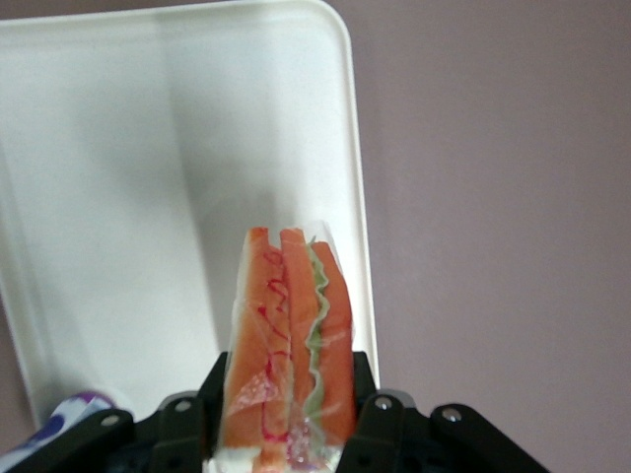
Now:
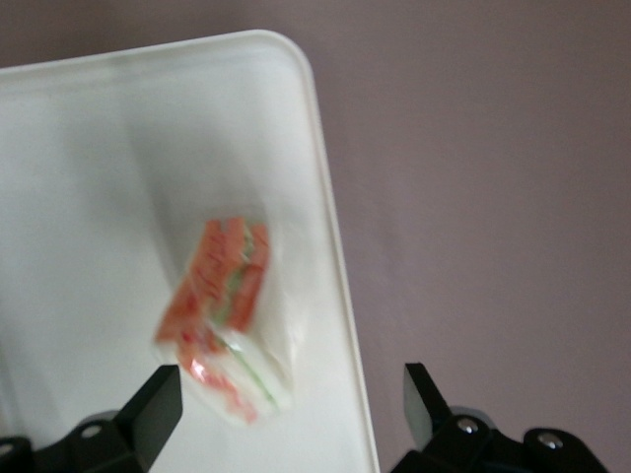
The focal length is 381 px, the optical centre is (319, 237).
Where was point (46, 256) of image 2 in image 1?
[83, 204]
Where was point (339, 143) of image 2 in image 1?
[371, 114]
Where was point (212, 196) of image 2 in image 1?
[245, 157]
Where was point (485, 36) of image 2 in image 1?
[524, 17]
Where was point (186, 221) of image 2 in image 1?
[218, 179]
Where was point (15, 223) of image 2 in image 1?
[55, 170]
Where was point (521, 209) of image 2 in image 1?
[541, 192]
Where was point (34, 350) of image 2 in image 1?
[67, 292]
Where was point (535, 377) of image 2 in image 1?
[539, 355]
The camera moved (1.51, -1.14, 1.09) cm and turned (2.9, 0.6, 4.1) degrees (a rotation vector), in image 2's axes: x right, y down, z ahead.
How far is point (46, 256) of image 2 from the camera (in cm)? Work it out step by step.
Same point in image 1: (83, 204)
Lens distortion: small
With the camera's turn undone = (83, 204) rotated by (-2.9, -0.6, -4.1) degrees = (77, 240)
Parallax in x = 77 - 46 = 31 px
Pixels from centre = 77 - 319 = -242 px
Depth = (focal length * move right - pixels from centre * move ahead) / parallax = (381 * 1.51 - (-242) * 1.09) / 31 = (575.31 - (-263.78)) / 31 = 839.09 / 31 = 27.1 cm
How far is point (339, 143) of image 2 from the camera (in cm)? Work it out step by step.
Same point in image 1: (371, 114)
Lens distortion: small
With the camera's turn undone = (371, 114) rotated by (-2.9, -0.6, -4.1) degrees = (358, 132)
Parallax in x = 358 - 339 = 19 px
Pixels from centre = 358 - 319 = 39 px
Depth = (focal length * move right - pixels from centre * move ahead) / parallax = (381 * 1.51 - 39 * 1.09) / 19 = (575.31 - 42.51) / 19 = 532.8 / 19 = 28.0 cm
